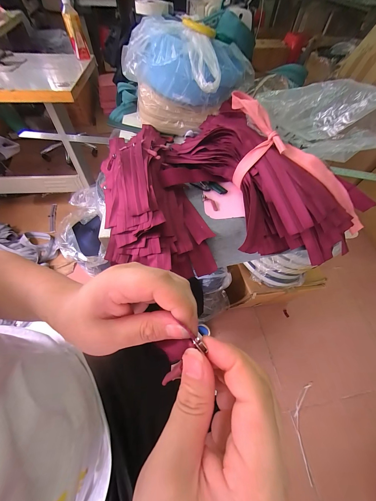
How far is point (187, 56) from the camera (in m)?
0.407
